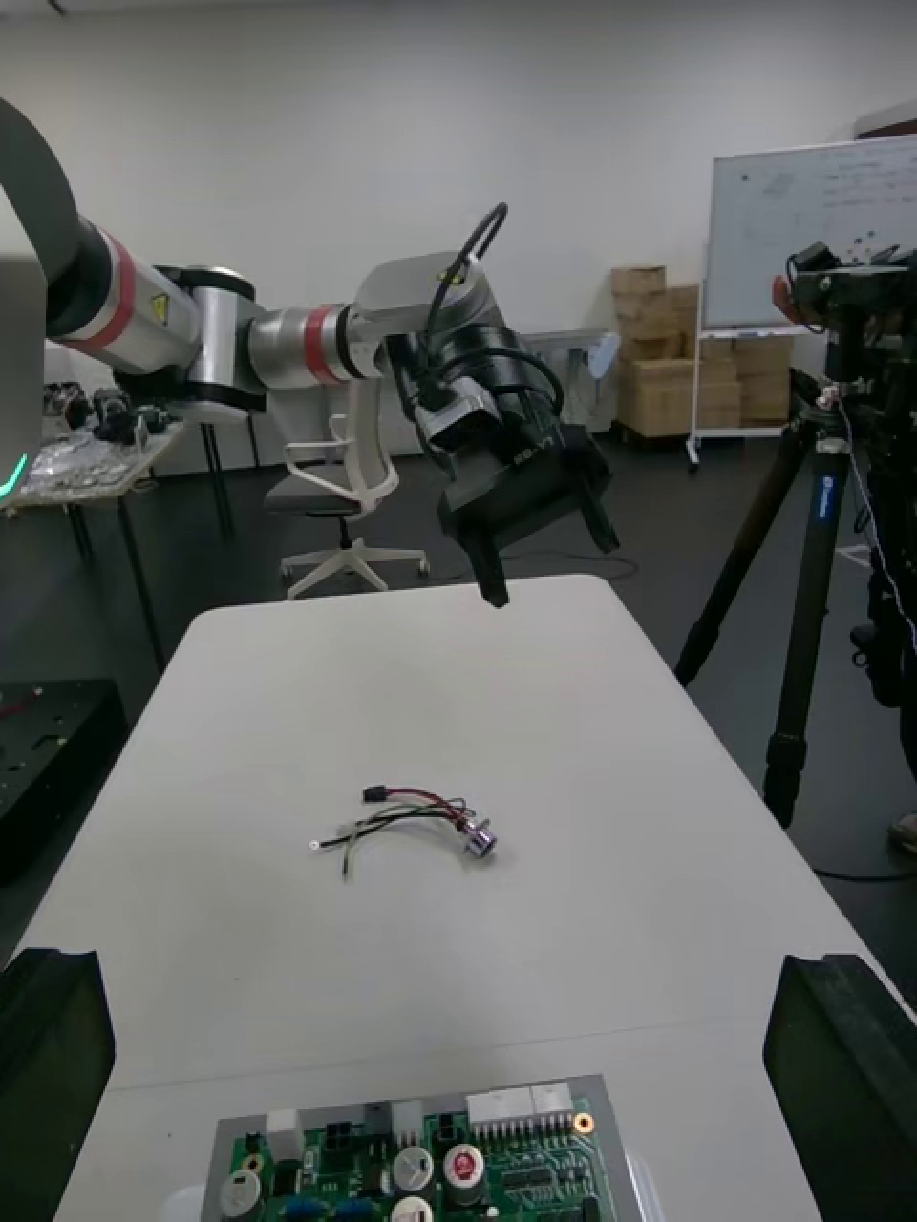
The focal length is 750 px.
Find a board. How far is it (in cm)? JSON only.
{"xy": [423, 1156], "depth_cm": 33.1}
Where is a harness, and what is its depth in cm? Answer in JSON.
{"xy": [478, 837], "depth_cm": 73.9}
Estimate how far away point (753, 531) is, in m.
1.247
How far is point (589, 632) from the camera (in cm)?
115.7
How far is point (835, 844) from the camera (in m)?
1.842
